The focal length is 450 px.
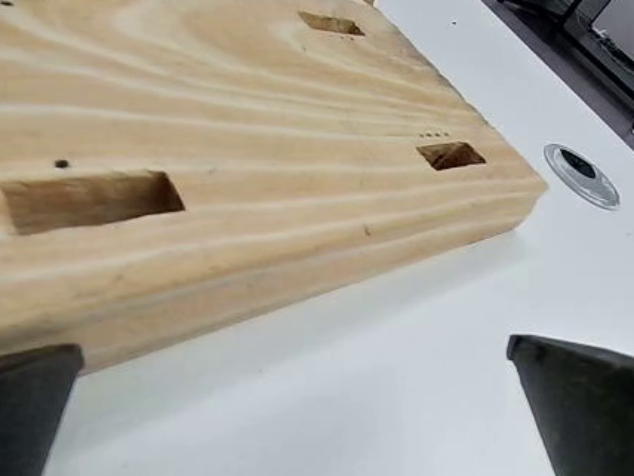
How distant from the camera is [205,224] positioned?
0.350ft

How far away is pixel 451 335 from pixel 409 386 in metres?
0.03

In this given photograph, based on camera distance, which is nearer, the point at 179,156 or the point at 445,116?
the point at 179,156

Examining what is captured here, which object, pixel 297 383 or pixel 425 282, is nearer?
pixel 297 383

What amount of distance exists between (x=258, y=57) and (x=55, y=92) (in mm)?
78

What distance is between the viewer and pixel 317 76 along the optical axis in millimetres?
184

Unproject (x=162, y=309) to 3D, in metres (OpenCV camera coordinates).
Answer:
(-0.035, 0.016, 0.099)

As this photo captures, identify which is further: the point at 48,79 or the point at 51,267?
the point at 48,79

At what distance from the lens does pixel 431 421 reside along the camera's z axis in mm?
135

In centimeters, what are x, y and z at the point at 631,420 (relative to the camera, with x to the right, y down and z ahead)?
(4.5, 2.6, 6.2)

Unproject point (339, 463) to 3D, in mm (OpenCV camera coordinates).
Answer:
(6, 61, 115)

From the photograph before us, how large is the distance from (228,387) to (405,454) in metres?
0.06

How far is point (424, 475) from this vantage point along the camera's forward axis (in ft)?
0.40

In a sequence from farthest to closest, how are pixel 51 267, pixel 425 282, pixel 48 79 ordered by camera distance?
pixel 425 282 > pixel 48 79 > pixel 51 267

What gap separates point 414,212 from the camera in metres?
0.15

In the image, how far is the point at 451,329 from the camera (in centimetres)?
16.5

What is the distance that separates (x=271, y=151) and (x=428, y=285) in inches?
3.27

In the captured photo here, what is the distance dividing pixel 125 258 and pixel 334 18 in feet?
0.60

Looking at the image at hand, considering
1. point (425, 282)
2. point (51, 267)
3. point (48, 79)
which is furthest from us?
point (425, 282)

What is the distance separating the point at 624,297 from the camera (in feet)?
0.75

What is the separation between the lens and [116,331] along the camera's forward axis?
9.5 cm

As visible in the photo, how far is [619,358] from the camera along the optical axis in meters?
0.07

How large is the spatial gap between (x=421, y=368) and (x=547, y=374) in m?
0.07
